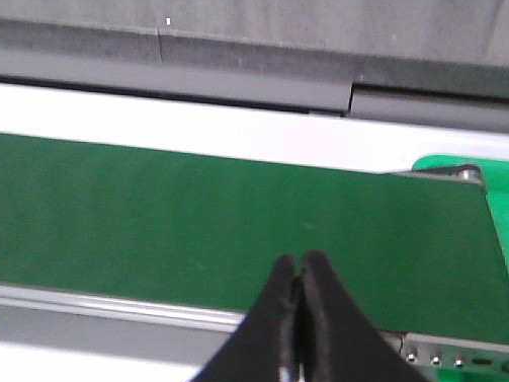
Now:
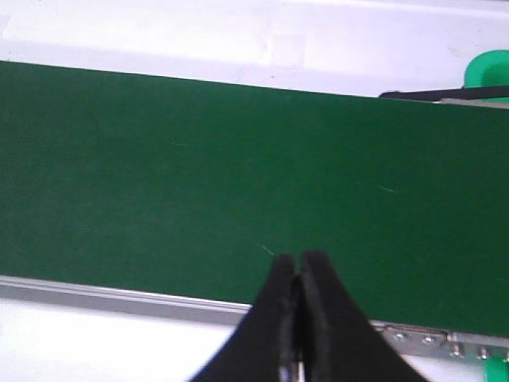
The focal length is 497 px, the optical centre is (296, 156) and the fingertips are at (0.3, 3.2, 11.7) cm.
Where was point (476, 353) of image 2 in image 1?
[428, 356]
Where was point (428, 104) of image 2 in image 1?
[381, 174]
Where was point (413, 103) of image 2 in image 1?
[370, 174]
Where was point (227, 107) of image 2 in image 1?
[209, 170]
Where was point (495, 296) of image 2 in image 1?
[443, 306]
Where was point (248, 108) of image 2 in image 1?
[227, 172]
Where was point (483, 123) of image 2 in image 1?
[426, 187]
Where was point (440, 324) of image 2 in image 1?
[398, 326]
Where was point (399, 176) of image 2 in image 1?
[359, 221]
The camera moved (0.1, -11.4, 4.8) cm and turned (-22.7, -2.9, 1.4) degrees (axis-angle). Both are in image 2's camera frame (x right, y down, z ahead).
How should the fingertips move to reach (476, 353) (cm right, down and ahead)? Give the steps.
In image 1: (428, 356)
Lens distortion: small
Without the rotation = (428, 356) rotated by (22.7, 2.9, -1.4) degrees = (447, 147)
Shift in y = 147 - 353 = -206 px
Pixels from centre = 147 - 156 = -9 px
Depth = (focal length * move down - pixels from centre * move ahead) / shift = (497 * (-11.4) - (-9) * 4.8) / (-206) = (-5665.8 - (-43.2)) / (-206) = -5622.6 / (-206) = 27.3 cm
Right of the camera = (x - centre x) * depth / focal length = (476 - 296) * 27.3 / 497 = 9.9 cm
Down from the camera = (y - centre y) * depth / focal length = (353 - 156) * 27.3 / 497 = 10.8 cm
Offset = (right, down, depth) - fingertips = (9.9, 10.8, 27.3) - (0.3, 3.2, 11.7) = (9.6, 7.6, 15.6) cm
Is that point where the fingertips would close? no
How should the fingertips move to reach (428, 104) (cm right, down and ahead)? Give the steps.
In image 1: (381, 174)
Lens distortion: small
Without the rotation = (381, 174) rotated by (22.7, 2.9, -1.4) degrees = (412, -35)
Shift in y = -35 - 104 = -139 px
Pixels from centre = -35 - 156 = -191 px
Depth = (focal length * move down - pixels from centre * move ahead) / shift = (497 * (-11.4) - (-191) * 4.8) / (-139) = (-5665.8 - (-916.8)) / (-139) = -4749 / (-139) = 34.2 cm
Right of the camera = (x - centre x) * depth / focal length = (428 - 296) * 34.2 / 497 = 9.1 cm
Down from the camera = (y - centre y) * depth / focal length = (104 - 156) * 34.2 / 497 = -3.6 cm
Offset = (right, down, depth) - fingertips = (9.1, -3.6, 34.2) - (0.3, 3.2, 11.7) = (8.8, -6.8, 22.5) cm
Is that point where the fingertips would close? no
